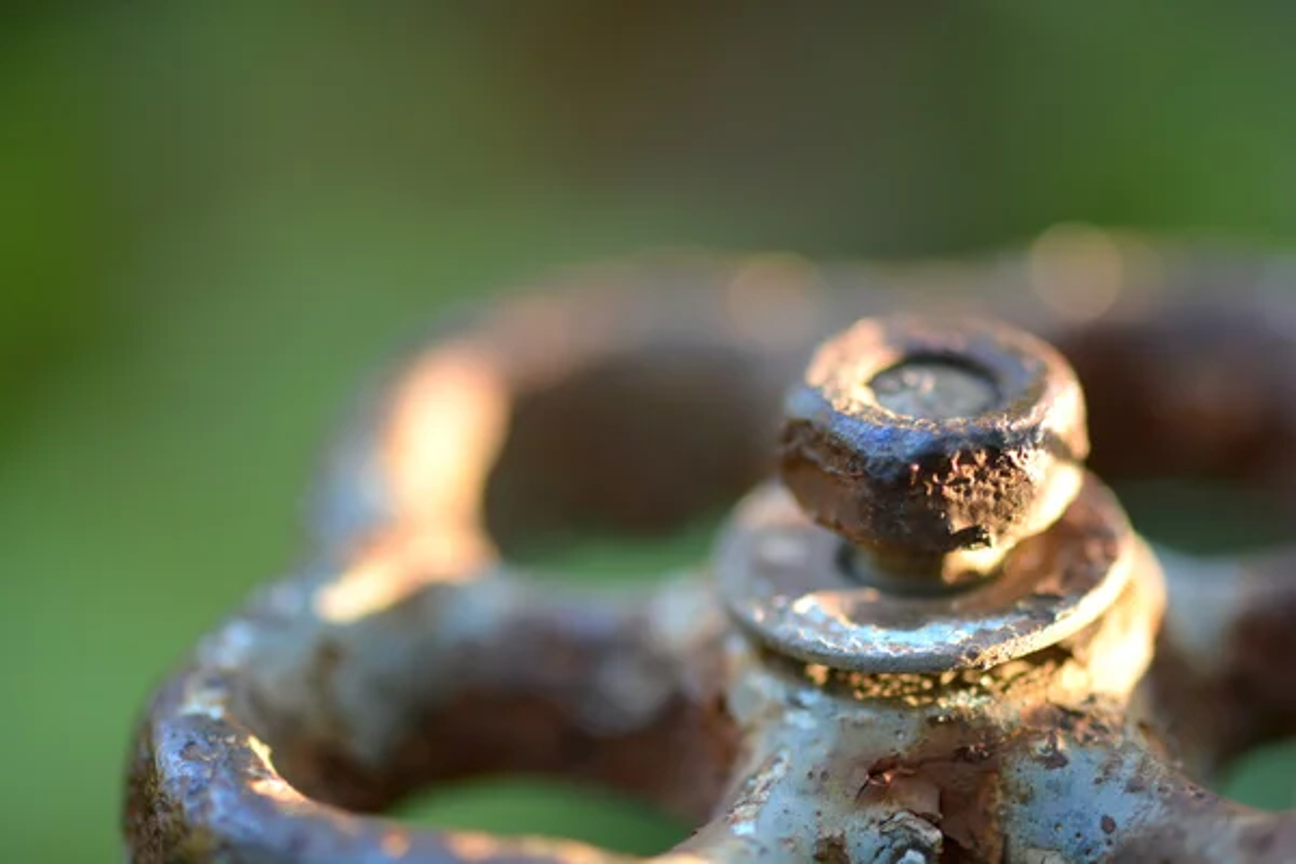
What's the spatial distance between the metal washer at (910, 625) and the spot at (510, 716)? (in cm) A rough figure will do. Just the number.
3
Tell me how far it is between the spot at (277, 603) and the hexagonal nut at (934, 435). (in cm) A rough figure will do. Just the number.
4
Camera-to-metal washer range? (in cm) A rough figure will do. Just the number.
12
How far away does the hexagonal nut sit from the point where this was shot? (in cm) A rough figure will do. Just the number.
11
